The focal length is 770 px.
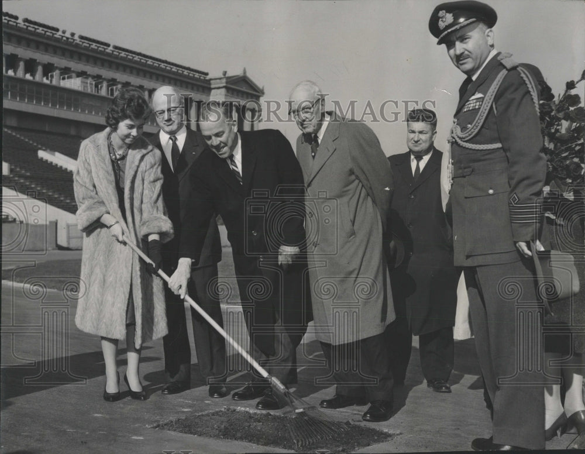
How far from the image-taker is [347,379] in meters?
4.83

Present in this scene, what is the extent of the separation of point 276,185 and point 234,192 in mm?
264

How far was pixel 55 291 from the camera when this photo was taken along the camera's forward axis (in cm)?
471

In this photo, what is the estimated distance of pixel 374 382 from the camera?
472 cm

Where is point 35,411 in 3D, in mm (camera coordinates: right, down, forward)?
(-1494, 1075, 4457)

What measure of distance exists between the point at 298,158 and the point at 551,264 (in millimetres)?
1644

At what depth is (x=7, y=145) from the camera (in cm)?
447

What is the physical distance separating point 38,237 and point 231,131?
52.8 inches

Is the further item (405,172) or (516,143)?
(405,172)

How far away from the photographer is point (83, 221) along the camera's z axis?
466 cm

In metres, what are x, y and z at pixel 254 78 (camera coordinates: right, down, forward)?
(-0.24, -0.93, 4.81)

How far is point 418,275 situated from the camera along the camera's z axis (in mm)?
4992

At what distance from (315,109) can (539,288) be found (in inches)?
66.6

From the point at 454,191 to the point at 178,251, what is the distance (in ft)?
5.77

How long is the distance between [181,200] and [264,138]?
0.67 metres

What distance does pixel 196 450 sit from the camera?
165 inches

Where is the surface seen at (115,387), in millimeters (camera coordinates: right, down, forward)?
(-1095, 993, 4734)

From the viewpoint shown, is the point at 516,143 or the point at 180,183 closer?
the point at 516,143

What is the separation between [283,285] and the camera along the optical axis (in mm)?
4766

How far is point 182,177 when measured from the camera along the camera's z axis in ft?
16.1
